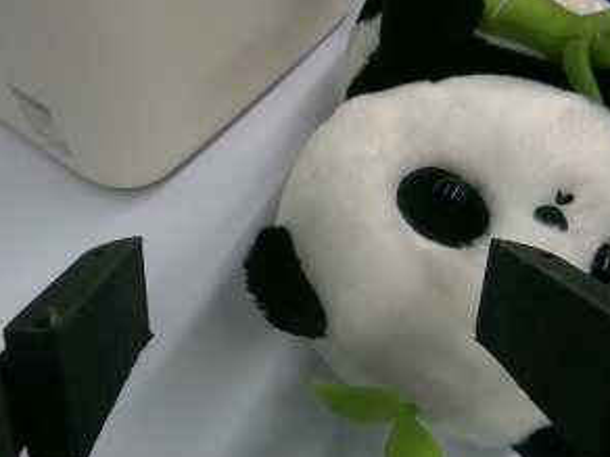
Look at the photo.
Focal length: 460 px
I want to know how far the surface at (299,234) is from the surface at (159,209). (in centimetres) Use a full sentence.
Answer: The actual distance between the surface at (299,234) and the surface at (159,209) is close to 11.4 centimeters.
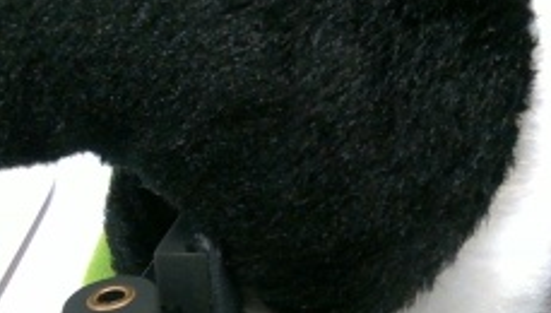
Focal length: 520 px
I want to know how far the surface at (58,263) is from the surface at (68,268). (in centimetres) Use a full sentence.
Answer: The actual distance between the surface at (58,263) and the surface at (68,268) is close to 0.7 centimeters.
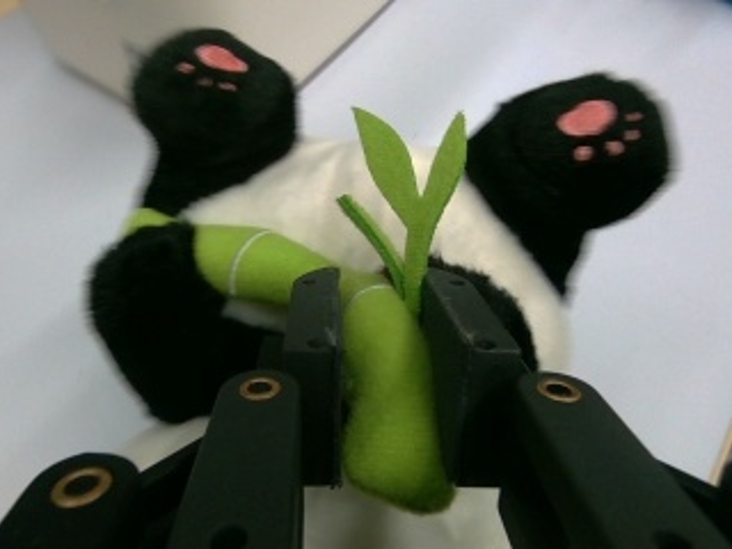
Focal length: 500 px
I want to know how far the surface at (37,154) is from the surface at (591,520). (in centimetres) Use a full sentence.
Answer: The actual distance between the surface at (37,154) and the surface at (591,520) is close to 33.1 centimeters.
